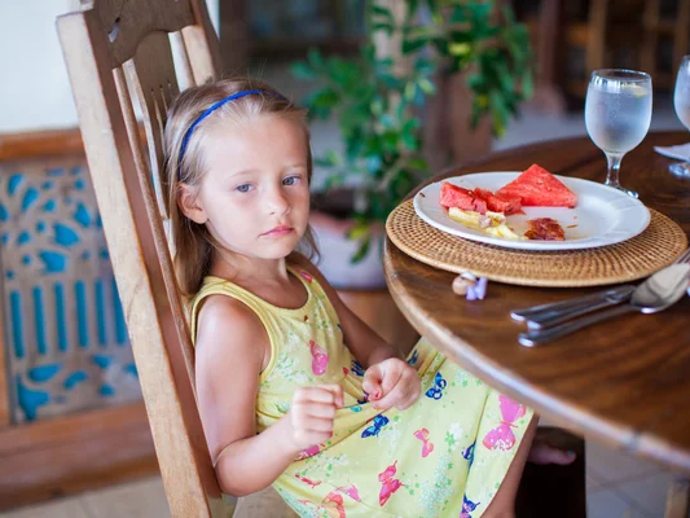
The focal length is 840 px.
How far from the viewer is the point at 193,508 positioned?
3.24ft

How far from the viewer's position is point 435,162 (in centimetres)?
310

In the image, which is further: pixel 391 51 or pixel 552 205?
pixel 391 51

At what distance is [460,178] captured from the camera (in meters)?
1.26

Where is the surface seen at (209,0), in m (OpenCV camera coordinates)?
(-0.33, -0.64, 2.06)

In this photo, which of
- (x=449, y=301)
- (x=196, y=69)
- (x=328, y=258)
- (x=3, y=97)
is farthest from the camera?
(x=328, y=258)

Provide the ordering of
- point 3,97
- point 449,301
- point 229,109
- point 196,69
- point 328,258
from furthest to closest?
point 328,258
point 3,97
point 196,69
point 229,109
point 449,301

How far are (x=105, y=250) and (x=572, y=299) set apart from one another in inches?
56.2

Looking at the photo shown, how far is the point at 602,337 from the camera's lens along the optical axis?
822 millimetres

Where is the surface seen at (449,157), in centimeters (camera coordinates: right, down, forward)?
(37, -35, 293)

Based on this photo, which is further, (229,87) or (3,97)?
(3,97)

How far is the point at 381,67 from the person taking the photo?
2507mm

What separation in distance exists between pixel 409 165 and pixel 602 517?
1.10 metres

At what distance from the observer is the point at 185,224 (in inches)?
48.0

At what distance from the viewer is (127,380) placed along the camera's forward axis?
2140 mm

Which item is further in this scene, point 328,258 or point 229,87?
point 328,258

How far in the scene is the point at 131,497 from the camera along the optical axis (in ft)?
6.86

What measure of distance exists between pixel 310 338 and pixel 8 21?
1.13 metres

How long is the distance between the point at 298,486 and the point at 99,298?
111cm

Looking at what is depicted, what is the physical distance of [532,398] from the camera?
73 centimetres

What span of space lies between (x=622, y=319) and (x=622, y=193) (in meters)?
0.36

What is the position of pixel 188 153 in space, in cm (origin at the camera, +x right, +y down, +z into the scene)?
(-22, -15, 115)

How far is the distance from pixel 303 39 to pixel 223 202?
6.12 metres
